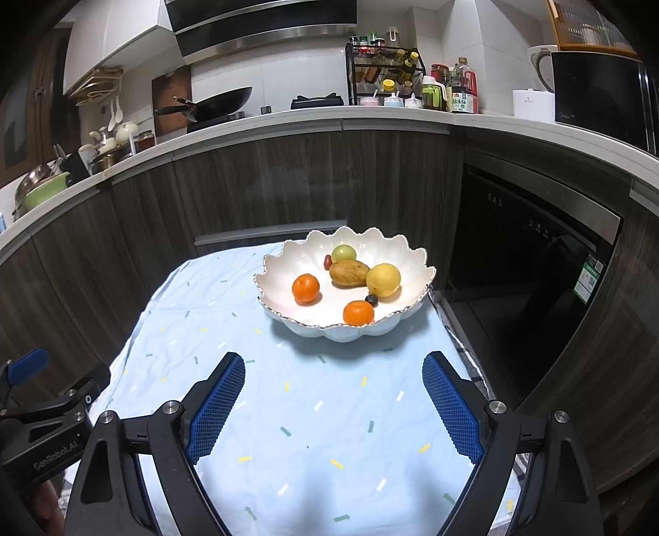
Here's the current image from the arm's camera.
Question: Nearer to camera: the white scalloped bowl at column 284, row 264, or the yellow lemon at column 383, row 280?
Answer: the yellow lemon

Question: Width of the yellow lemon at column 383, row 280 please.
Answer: about 0.06 m

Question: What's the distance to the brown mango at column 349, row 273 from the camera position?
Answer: about 0.44 m

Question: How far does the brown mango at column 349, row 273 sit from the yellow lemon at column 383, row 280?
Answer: about 0.07 m

